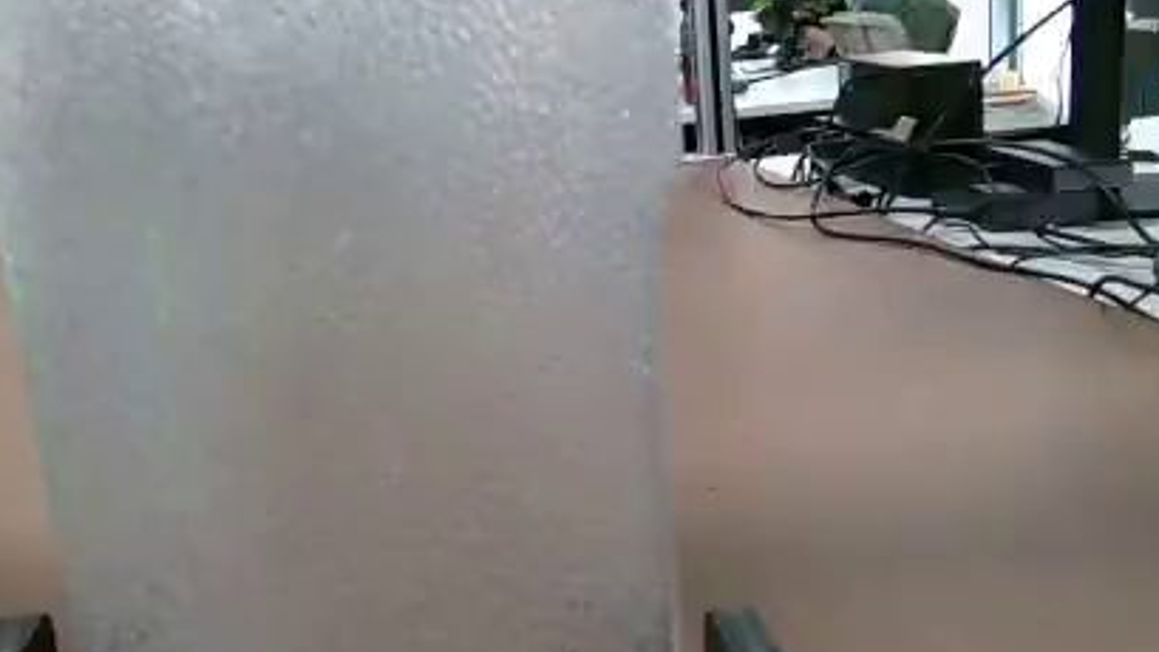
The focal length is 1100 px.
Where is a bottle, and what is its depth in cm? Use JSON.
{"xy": [324, 26], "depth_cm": 10.5}
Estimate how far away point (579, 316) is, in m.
0.120
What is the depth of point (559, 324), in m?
0.119
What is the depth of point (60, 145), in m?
0.112
